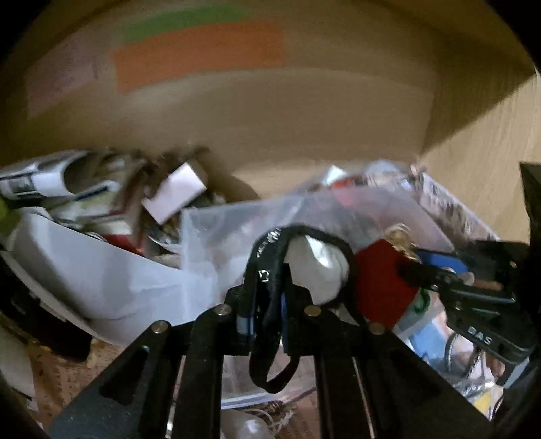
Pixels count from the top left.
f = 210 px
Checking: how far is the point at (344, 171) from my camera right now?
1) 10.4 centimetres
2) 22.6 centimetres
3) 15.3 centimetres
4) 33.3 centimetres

4) 33.3 centimetres

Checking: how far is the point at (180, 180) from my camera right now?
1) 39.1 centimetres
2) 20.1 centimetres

2) 20.1 centimetres

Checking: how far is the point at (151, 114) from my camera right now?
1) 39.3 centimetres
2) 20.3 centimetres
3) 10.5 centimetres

2) 20.3 centimetres

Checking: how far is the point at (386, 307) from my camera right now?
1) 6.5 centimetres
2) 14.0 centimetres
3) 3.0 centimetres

2) 14.0 centimetres

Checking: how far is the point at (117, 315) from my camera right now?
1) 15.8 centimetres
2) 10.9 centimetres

1) 15.8 centimetres

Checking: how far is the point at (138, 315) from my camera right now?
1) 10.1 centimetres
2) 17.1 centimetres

2) 17.1 centimetres

